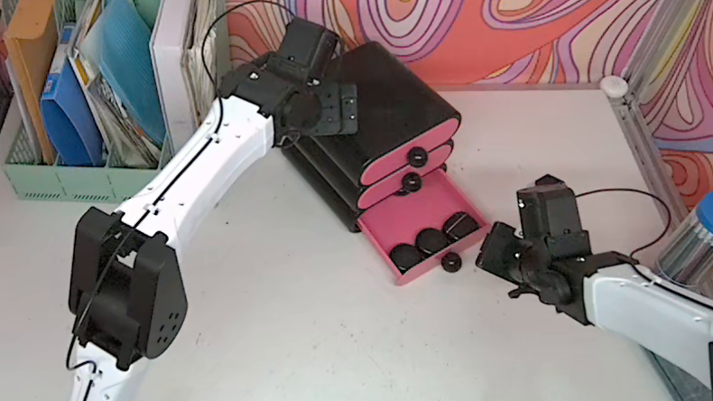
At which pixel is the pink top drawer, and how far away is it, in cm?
(417, 154), 92.9 cm
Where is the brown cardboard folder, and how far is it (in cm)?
(32, 46), 82.3 cm
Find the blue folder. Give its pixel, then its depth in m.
(73, 126), 0.949 m
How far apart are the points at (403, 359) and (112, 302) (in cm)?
47.8
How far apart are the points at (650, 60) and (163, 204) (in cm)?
99.6
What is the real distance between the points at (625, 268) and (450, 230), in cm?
35.7
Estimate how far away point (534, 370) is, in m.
0.902
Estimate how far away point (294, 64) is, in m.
0.732
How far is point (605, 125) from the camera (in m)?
1.193
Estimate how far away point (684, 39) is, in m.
1.119
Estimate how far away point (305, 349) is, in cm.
91.4
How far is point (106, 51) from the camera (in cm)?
91.9
